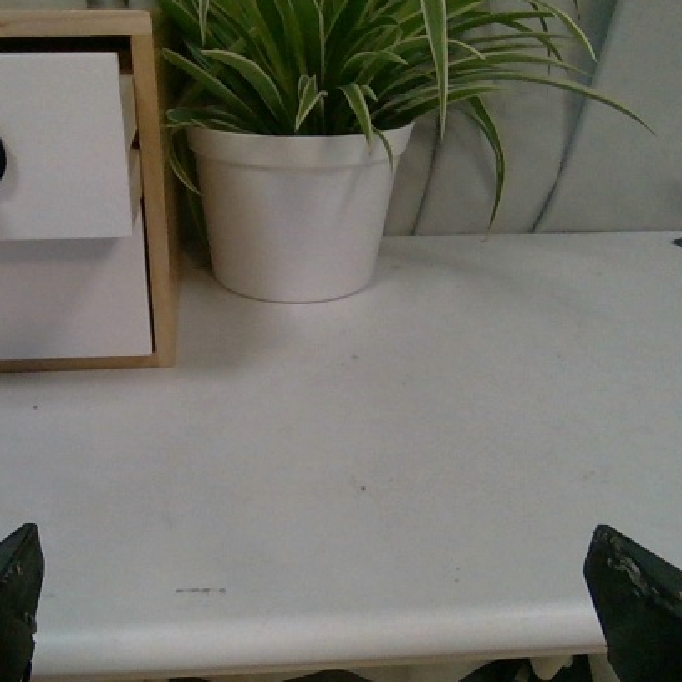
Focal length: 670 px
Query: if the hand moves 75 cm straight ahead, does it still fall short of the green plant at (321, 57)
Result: No
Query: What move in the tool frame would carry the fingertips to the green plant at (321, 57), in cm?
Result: The TCP reaches the green plant at (321, 57) after a tool-frame translation of 4.2 cm right, 4.0 cm up and 43.0 cm forward.
